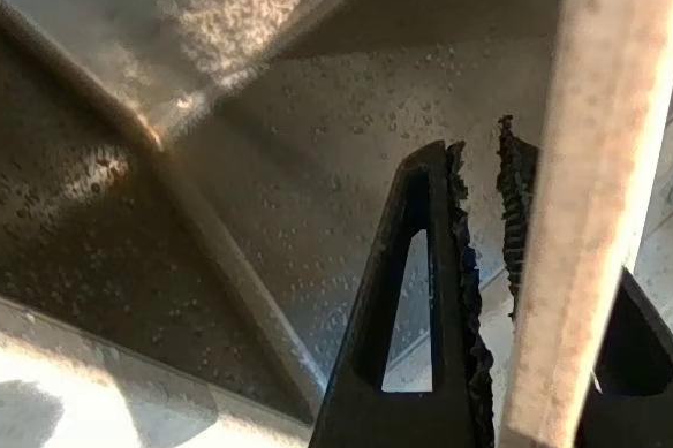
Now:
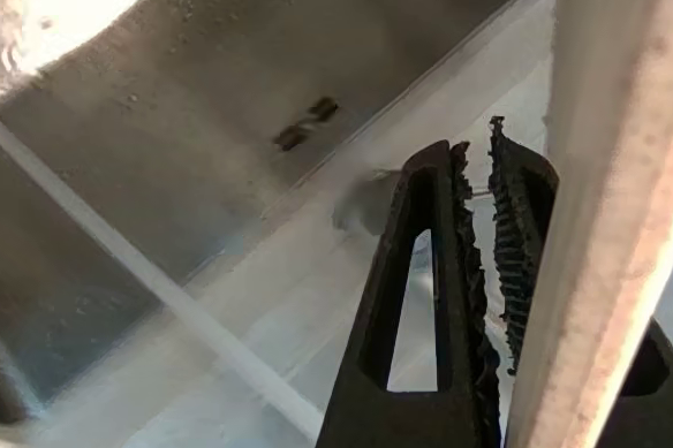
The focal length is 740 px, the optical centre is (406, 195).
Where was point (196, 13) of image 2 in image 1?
out of view
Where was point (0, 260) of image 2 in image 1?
[286, 230]
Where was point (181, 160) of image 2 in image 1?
[486, 117]
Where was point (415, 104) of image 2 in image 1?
out of view
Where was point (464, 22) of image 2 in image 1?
out of view
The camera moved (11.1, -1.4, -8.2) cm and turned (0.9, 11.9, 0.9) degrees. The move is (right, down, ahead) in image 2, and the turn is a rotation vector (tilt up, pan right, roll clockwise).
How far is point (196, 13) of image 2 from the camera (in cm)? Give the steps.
Same point in image 1: out of view, so can't triangulate
Depth by eye ≈ 54.3 cm
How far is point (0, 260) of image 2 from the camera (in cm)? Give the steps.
Same point in image 1: (286, 230)
Lens distortion: small
Corrected for the turn = (286, 230) rotated by (-0.9, -11.9, -0.9) degrees = (121, 247)
Shift in x = 121 − 0 = 121 px
Pixels from centre = 121 − 406 = -285 px
Depth = (focal length × move right − pixels from centre × move ahead) / shift = (740 × 11.1 − (-285) × (-8.2)) / 121 = (8214 − 2337) / 121 = 5877 / 121 = 48.6 cm
